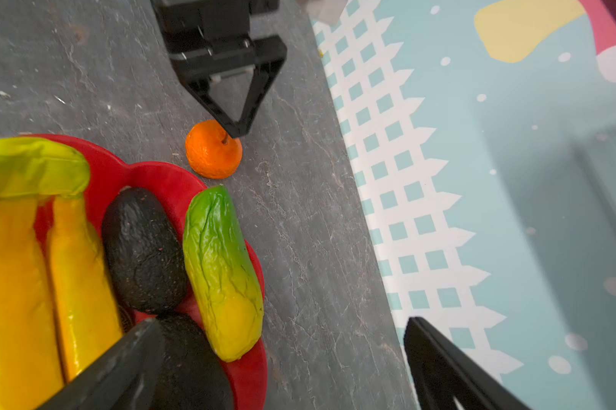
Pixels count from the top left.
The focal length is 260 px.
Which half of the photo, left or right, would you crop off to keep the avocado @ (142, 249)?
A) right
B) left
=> A)
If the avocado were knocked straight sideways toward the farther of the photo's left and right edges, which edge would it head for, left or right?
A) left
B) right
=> B)
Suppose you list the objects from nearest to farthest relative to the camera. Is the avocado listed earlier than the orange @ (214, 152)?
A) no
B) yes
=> B)
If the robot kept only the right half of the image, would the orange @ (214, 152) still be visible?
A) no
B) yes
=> A)
